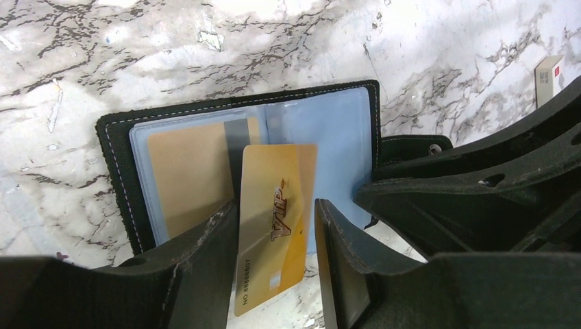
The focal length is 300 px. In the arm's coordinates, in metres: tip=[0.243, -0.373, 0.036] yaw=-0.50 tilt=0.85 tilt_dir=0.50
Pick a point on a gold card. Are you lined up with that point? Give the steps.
Gold card: pixel (277, 164)
Spot straight below the gripper: (276, 204)
Offset right in the image ≈ 0.000 m
Offset up in the image ≈ 0.021 m
Image right, in the arm's axes = (cos(yaw), sin(yaw)) = (cos(-0.50), sin(-0.50)) = (0.878, -0.479)
Image up, in the arm's axes = (-sin(yaw), cos(yaw)) = (0.479, 0.878)
Move = offset right × image right + offset up × image up = 0.000 × (0.878, -0.479) + 0.021 × (0.479, 0.878) = (0.010, 0.018) m
Goal = tip + move = (0.243, -0.373) + (0.010, 0.018) = (0.253, -0.355) m
Length of the move = √(0.010² + 0.018²) = 0.021 m
Lined up (within 0.02 m)? 0.021 ≥ 0.02, so no
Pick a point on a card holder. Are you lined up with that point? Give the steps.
Card holder: pixel (313, 104)
Spot straight below the gripper: (276, 204)
Offset right in the image ≈ 0.027 m
Offset up in the image ≈ 0.050 m
Image right, in the arm's axes = (cos(yaw), sin(yaw)) = (cos(-0.50), sin(-0.50)) = (0.878, -0.479)
Image up, in the arm's axes = (-sin(yaw), cos(yaw)) = (0.479, 0.878)
Move = offset right × image right + offset up × image up = 0.027 × (0.878, -0.479) + 0.050 × (0.479, 0.878) = (0.048, 0.031) m
Goal = tip + move = (0.243, -0.373) + (0.048, 0.031) = (0.291, -0.342) m
Length of the move = √(0.048² + 0.031²) = 0.057 m
Lined up (within 0.02 m)? 0.057 ≥ 0.02, so no
